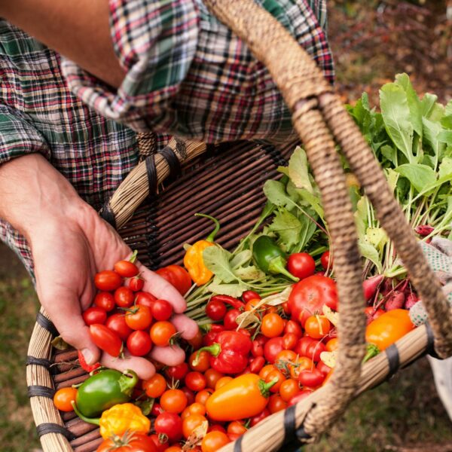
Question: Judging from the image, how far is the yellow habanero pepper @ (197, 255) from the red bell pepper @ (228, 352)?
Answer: 11 cm

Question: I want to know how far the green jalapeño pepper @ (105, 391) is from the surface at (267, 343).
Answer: 15 cm

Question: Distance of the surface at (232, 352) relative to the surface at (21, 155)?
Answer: 27 cm

